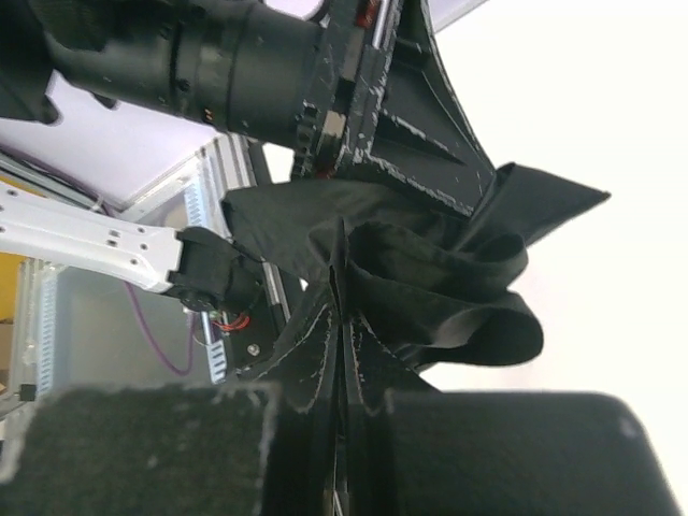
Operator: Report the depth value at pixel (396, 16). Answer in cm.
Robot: Its depth is about 16.9 cm.
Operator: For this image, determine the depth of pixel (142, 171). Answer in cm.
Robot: It's 74.4 cm away.
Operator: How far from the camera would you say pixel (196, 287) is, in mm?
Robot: 454 mm or so.
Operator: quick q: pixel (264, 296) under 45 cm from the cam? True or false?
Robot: false
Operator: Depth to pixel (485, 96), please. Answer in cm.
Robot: 52.6 cm from the camera.
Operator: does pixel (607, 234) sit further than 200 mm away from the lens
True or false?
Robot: true
